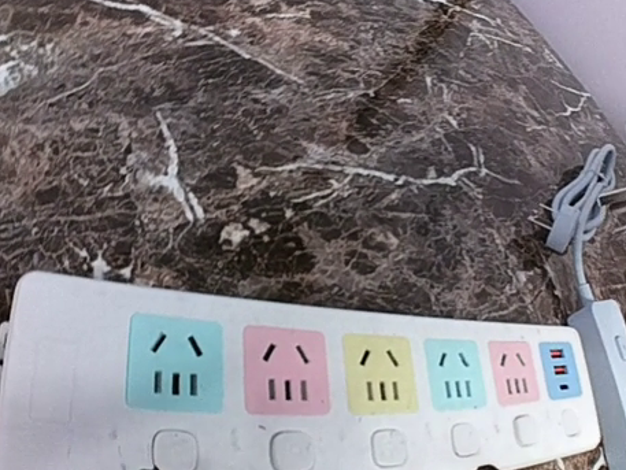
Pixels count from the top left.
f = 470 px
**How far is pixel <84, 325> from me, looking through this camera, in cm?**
14.6 centimeters.

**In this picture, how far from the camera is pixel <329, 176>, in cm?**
27.2 centimeters.

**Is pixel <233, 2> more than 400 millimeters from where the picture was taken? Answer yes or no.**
No.

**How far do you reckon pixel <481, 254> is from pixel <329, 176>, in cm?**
11.5 centimeters.

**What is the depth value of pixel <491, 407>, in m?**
0.203 meters.

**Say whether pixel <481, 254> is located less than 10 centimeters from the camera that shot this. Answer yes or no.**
No.

